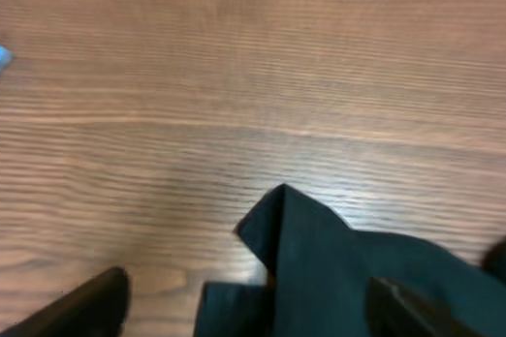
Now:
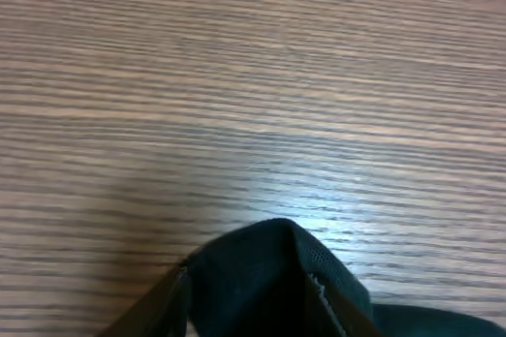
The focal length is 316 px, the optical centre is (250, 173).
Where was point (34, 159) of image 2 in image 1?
[165, 150]
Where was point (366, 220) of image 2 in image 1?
[369, 190]
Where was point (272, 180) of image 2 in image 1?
[310, 165]
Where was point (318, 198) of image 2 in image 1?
[338, 176]
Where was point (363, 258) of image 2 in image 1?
[366, 213]
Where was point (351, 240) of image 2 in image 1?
[359, 202]
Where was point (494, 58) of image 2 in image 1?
[461, 85]
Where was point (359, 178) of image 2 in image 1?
[365, 164]
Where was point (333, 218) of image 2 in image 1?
[349, 189]
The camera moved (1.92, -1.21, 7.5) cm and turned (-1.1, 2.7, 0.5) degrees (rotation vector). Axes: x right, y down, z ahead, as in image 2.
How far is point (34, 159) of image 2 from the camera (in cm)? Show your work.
In image 1: (165, 150)
Lens distortion: small
Corrected for the turn = (165, 150) rotated by (1.1, -2.7, -0.5) degrees = (148, 144)
Parallax in x = 148 − 34 = 114 px
Pixels from centre = 148 − 250 = -102 px
Depth = (focal length × move right − pixels from centre × move ahead) ÷ parallax = (316 × 1.92 − (-102) × 7.5) ÷ 114 = (606.72 − (-765)) ÷ 114 = 1371.72 ÷ 114 = 12.0 cm
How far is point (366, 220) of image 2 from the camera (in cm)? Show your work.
In image 1: (369, 190)
Lens distortion: small
Corrected for the turn = (369, 190) rotated by (1.1, -2.7, -0.5) degrees = (352, 183)
Parallax in y = 183 − 220 = -37 px
Pixels from centre = 183 − 173 = 10 px
Depth = (focal length × move down − pixels from centre × move ahead) ÷ parallax = (316 × (-1.21) − 10 × 7.5) ÷ (-37) = (-382.36 − 75) ÷ (-37) = -457.36 ÷ (-37) = 12.4 cm
